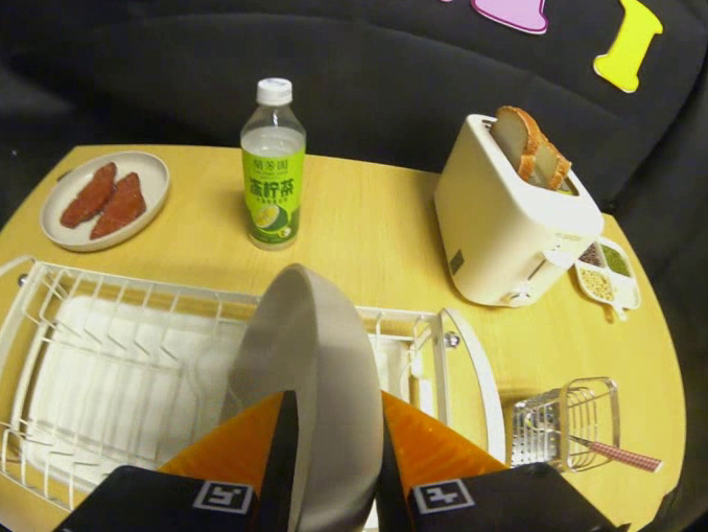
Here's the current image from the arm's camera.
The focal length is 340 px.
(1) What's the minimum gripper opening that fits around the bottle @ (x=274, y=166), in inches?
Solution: 2 in
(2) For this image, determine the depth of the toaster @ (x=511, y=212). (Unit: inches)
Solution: 11 in
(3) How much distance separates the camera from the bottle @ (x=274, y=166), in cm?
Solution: 29 cm
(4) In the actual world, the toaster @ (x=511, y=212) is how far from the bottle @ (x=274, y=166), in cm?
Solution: 22 cm
